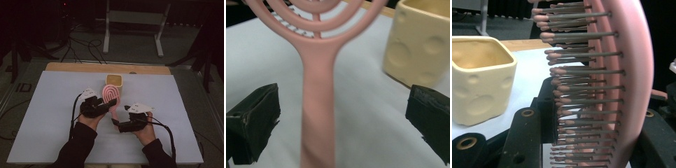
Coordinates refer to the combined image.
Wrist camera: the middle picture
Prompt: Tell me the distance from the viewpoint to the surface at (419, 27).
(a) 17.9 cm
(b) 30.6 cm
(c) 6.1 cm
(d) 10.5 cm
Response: a

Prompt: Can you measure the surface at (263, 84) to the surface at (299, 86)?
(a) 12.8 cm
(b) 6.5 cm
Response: b

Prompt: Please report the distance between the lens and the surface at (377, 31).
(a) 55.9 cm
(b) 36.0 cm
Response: b

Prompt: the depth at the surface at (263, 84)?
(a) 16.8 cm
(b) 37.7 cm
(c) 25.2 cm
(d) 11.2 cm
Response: c

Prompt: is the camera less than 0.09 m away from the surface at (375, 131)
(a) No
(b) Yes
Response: a

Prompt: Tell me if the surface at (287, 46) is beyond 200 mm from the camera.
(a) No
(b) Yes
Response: b

